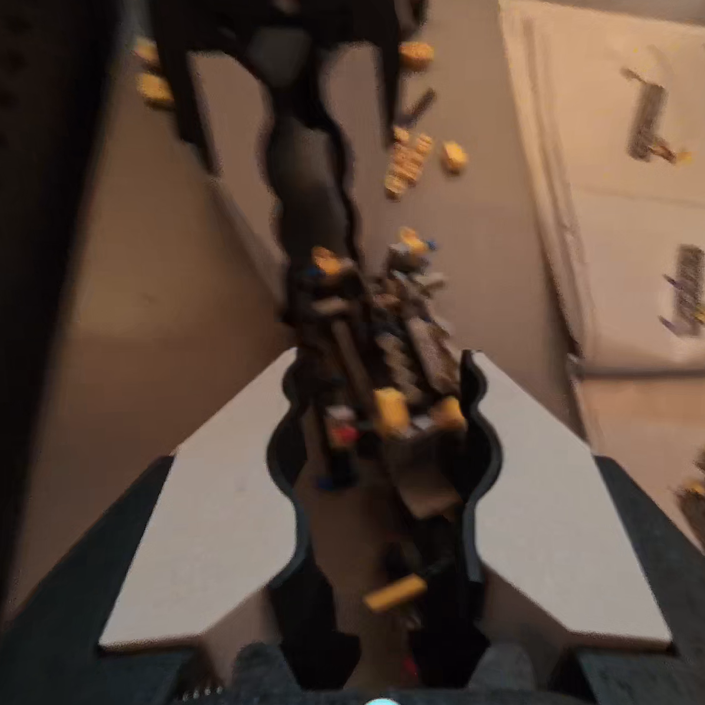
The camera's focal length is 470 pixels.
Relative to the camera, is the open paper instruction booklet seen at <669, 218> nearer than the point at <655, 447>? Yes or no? No.
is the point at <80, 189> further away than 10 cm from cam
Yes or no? Yes.
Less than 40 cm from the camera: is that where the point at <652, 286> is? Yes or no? Yes.
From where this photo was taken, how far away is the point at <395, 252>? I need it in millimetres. Roughly 243 mm from the viewpoint.
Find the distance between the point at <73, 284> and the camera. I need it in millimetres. Close to 240 mm.
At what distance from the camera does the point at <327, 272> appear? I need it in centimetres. The point at <327, 272> sits about 23.2 cm away.
